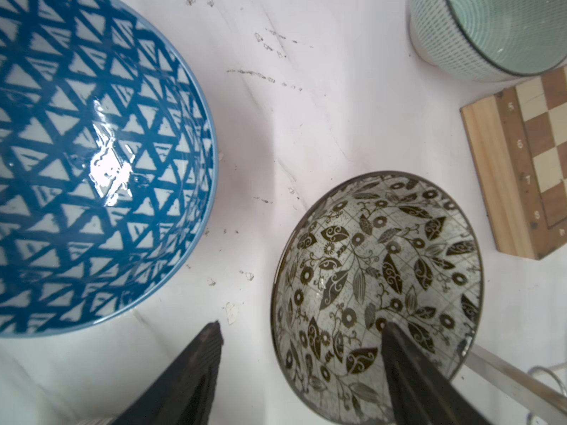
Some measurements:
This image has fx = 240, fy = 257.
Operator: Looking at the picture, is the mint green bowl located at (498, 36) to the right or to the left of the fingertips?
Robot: Right.
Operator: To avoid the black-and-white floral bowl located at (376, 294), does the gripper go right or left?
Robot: Left.
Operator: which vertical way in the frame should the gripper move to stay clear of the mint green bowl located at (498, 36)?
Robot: Down.
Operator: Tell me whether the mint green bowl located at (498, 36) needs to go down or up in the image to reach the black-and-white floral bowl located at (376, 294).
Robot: Down.
